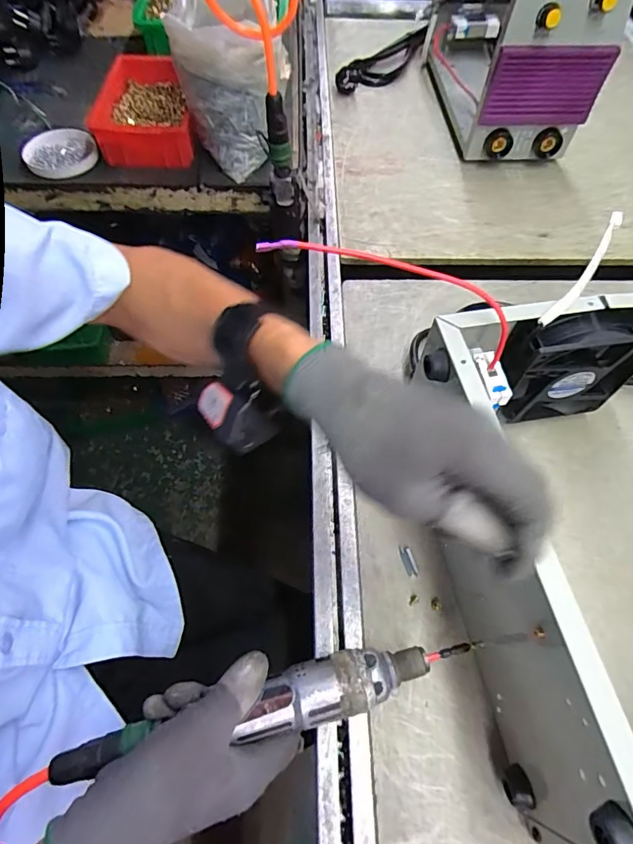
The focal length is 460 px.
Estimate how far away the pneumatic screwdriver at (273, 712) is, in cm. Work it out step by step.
Edge pixels: (50, 779), (468, 646)
Actual size parallel to the image plane ≈ 30.8 cm
Size in the image = √((468 − 50)² + (779 − 646)²) = 439 px
Depth = focal length × actual size ÷ size in the image = 460 × 30.8 ÷ 439 = 32.3 cm
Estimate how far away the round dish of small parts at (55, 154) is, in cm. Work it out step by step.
Edge pixels: (21, 154), (99, 154)
Actual size parallel to the image plane ≈ 11.3 cm
Size in the image = 99 − 21 = 78 px
Depth = focal length × actual size ÷ size in the image = 460 × 11.3 ÷ 78 = 66.6 cm
